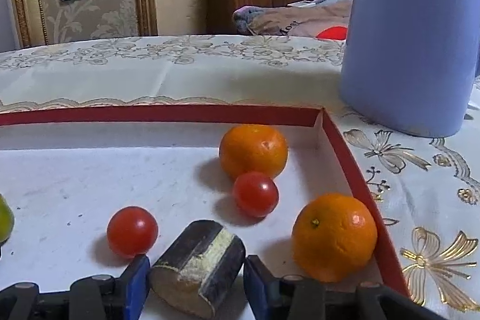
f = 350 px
[INFO] required jaw opening for the red tomato at pixel (254, 191): 2.5 cm
